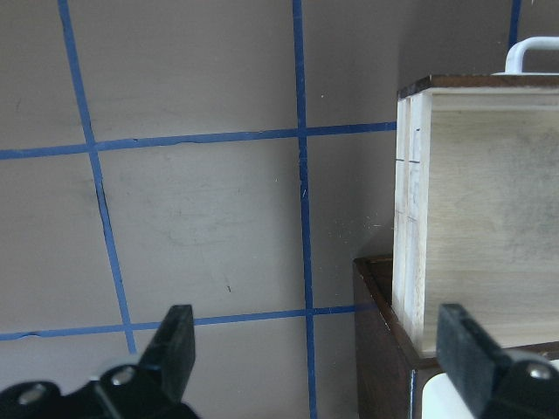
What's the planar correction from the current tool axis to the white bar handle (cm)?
18.6 to the right, 13.4 up
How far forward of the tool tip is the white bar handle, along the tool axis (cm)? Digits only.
20.3
